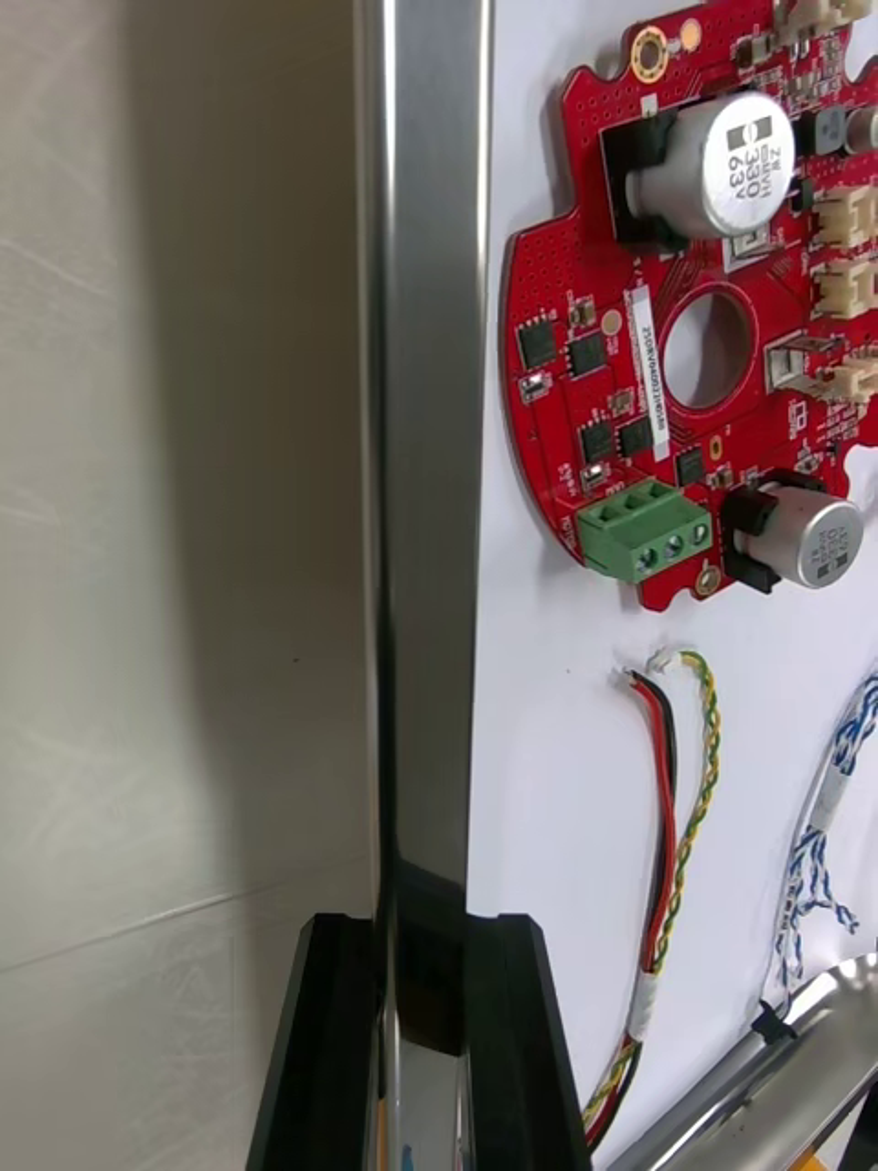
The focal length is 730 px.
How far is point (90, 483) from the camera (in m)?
0.096
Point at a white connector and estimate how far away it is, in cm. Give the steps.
Pixel: (842, 216)
Endpoints: (844, 189), (851, 248)
Size in the image = sqrt((851 - 844)**2 + (248 - 189)**2) = 59 px
True size ~ 1.0 cm
Distance = focal length * true size / size in the image = 730 * 1.0 / 59 = 12.4 cm
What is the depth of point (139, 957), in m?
0.125
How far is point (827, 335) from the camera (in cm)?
14.6
